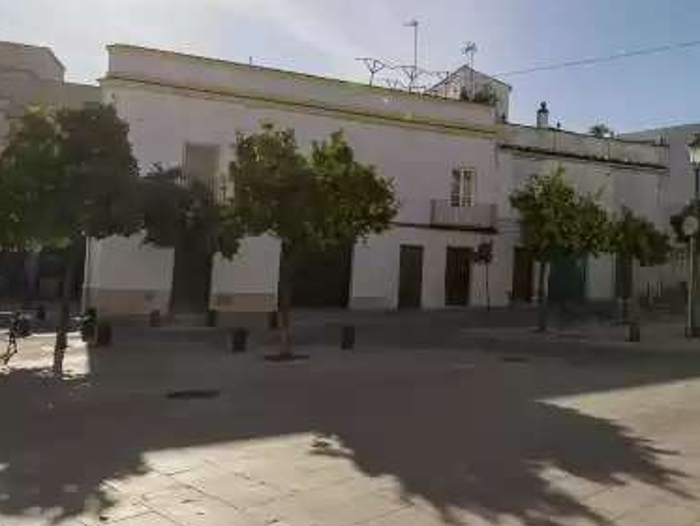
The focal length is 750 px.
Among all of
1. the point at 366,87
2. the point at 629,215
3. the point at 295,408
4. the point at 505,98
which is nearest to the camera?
the point at 295,408

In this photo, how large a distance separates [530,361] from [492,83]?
87.4 feet

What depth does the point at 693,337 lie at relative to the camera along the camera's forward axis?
17.7m

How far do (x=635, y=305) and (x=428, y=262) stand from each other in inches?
304

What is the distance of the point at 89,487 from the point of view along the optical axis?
6.97 m

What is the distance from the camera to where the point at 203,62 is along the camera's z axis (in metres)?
24.6

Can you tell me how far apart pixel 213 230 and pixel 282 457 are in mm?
13950

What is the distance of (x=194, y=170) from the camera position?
2464 centimetres

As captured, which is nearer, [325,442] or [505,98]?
[325,442]

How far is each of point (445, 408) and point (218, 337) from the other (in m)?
9.87

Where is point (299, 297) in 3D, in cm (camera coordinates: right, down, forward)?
(-155, 106, 2665)

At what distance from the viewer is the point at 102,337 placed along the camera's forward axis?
17092 mm

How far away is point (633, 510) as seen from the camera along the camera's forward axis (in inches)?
231

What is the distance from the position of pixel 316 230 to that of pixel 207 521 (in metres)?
9.66

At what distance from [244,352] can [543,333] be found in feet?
25.5

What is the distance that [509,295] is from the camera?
95.7ft

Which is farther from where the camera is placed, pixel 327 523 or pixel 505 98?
pixel 505 98

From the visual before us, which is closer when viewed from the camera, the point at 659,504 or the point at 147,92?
the point at 659,504

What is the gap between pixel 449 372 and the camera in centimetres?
1323

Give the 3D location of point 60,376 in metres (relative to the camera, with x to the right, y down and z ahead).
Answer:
(-4.35, 1.66, 13.05)

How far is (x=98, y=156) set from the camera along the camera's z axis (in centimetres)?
1465

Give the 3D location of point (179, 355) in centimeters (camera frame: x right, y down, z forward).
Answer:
(-313, 168, 1563)

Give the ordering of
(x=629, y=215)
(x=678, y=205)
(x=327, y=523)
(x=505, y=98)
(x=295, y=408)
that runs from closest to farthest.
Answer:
(x=327, y=523), (x=295, y=408), (x=629, y=215), (x=678, y=205), (x=505, y=98)
